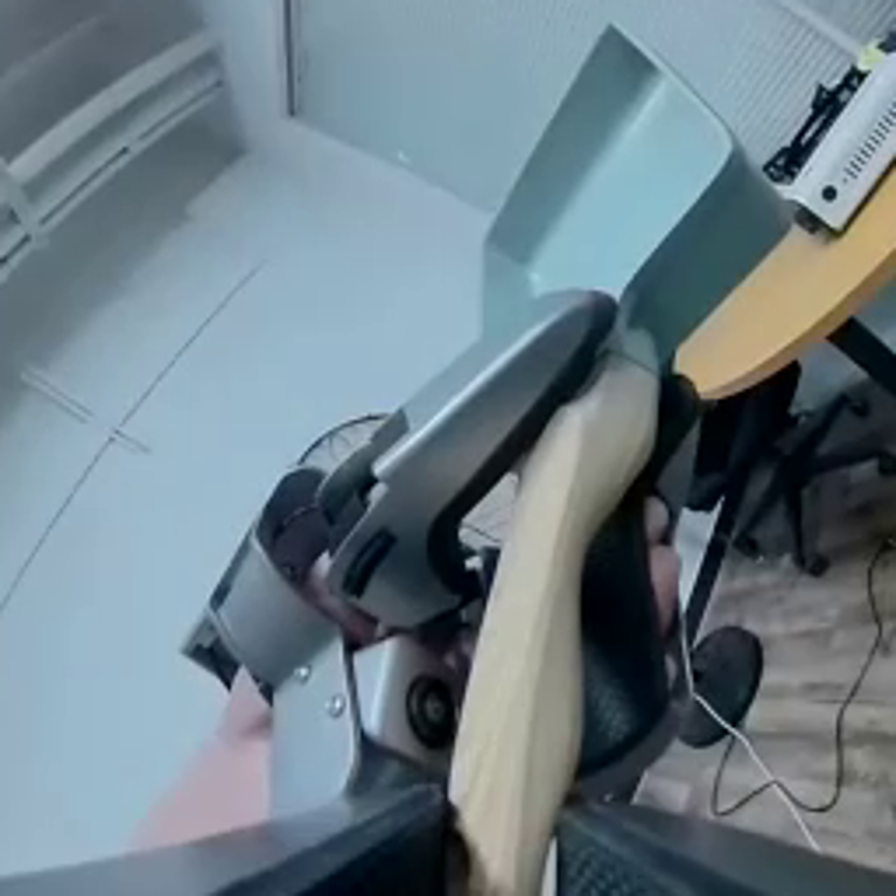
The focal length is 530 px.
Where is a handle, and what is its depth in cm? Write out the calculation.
Pixel: (519, 666)
Opposite edges: (462, 703), (582, 727)
Span in pixels = sqrt((582 - 462)**2 + (727 - 703)**2) = 122 px
True span ~ 2.5 cm
Depth = focal length * true span / span in pixels = 530 * 2.5 / 122 = 10.9 cm
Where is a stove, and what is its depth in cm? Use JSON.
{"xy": [862, 131], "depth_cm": 49.4}
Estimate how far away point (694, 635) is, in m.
1.812
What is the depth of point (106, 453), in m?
1.466
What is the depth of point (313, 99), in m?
1.569
